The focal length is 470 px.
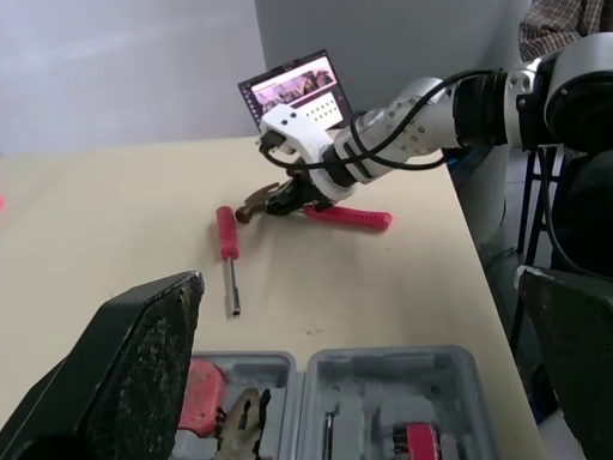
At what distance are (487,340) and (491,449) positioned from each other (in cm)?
10.1

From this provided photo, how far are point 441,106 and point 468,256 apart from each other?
147 mm

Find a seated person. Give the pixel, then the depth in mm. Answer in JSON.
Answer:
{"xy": [604, 23], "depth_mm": 936}

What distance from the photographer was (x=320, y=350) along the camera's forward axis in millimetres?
369

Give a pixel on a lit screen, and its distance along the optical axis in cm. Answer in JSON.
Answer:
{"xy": [293, 85], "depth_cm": 105.5}

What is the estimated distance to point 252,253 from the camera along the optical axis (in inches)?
19.34

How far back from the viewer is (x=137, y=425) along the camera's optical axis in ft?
0.220

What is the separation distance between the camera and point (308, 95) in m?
1.079

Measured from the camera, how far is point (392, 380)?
32.6cm

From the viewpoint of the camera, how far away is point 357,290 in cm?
42.2

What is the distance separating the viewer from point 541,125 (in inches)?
13.39

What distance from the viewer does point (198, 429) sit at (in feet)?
1.002

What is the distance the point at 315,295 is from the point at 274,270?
0.059m

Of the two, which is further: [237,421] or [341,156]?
[341,156]

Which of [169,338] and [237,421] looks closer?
[169,338]

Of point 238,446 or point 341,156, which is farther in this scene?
point 341,156

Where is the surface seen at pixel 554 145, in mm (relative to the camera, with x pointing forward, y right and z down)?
(348, 187, -64)

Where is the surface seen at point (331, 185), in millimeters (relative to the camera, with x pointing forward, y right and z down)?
(474, 25, -45)

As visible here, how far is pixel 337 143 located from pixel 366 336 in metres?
0.184
